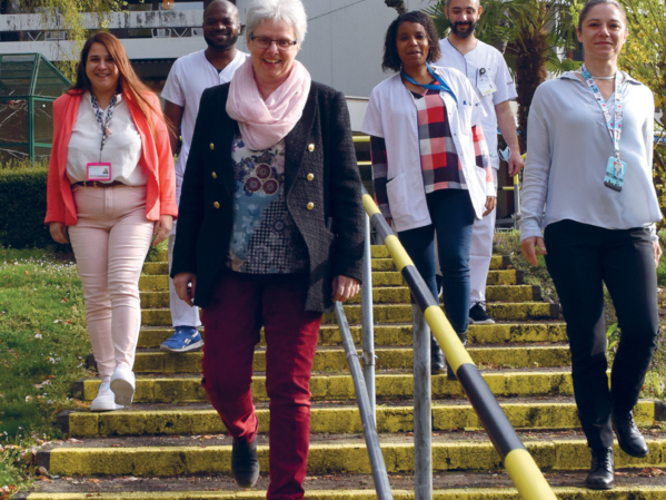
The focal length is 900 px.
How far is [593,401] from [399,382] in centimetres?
141

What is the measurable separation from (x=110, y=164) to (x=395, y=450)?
1.93m

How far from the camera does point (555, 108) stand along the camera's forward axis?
3818mm

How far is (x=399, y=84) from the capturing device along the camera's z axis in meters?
4.78

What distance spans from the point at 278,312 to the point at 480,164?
208cm

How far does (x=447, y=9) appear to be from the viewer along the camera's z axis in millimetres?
5485

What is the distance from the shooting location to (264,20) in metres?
3.09

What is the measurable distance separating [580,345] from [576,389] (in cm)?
21

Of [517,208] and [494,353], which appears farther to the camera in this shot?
[517,208]

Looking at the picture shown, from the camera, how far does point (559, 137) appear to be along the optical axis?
3.81 meters

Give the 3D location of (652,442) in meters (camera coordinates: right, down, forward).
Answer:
(1.50, 0.91, 4.49)

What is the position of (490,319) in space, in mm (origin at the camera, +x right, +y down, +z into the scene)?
(1038, 458, 6160)

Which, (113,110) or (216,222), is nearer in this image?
(216,222)

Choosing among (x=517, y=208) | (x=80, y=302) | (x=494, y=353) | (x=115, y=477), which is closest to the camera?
(x=115, y=477)

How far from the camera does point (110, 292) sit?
14.3 feet

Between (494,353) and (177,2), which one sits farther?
(177,2)

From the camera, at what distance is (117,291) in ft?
14.2

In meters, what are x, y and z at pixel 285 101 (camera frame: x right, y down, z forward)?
(-0.17, -0.52, 3.15)

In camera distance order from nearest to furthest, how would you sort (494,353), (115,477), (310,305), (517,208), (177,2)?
(310,305), (115,477), (494,353), (517,208), (177,2)

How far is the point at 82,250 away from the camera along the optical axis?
437 centimetres

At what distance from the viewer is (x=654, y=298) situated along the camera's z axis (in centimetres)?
371

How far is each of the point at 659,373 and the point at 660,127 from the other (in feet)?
7.23

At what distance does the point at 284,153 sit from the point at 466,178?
5.44ft
